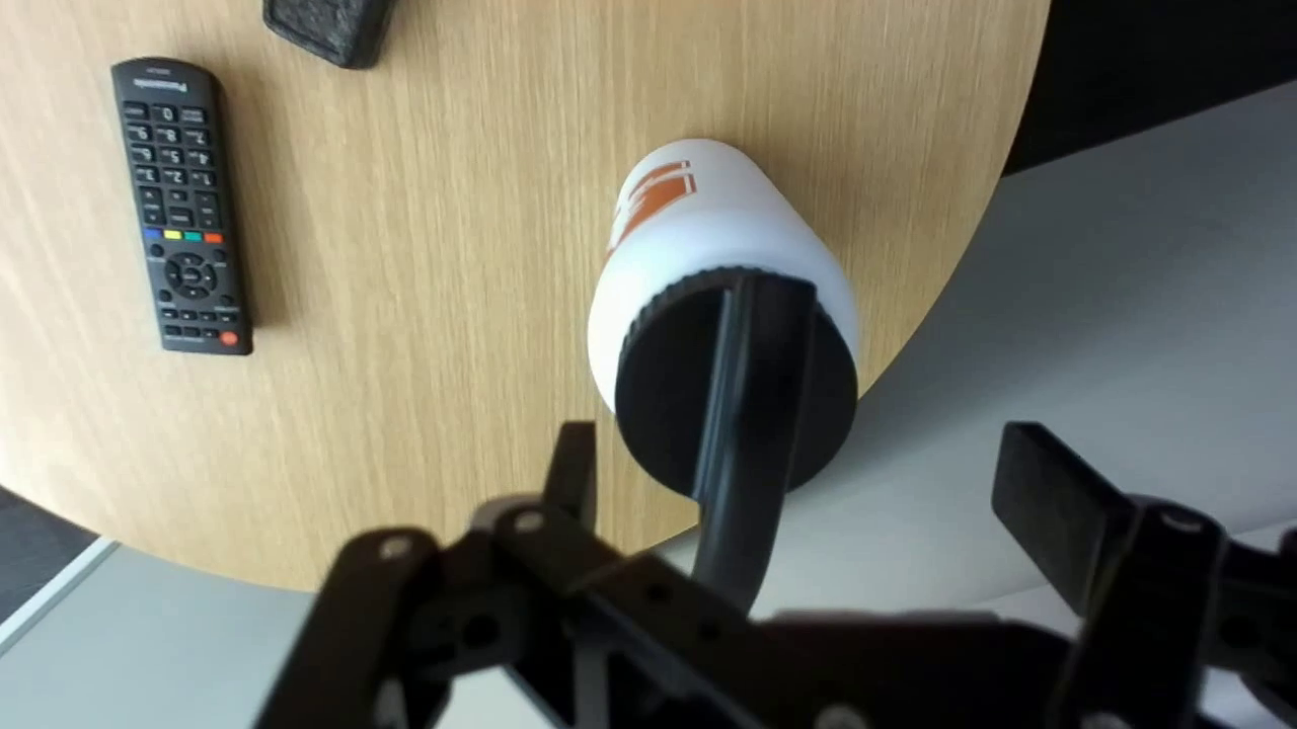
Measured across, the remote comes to 4.9 cm.
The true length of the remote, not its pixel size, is 15.4 cm.
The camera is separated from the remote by 37.0 cm.
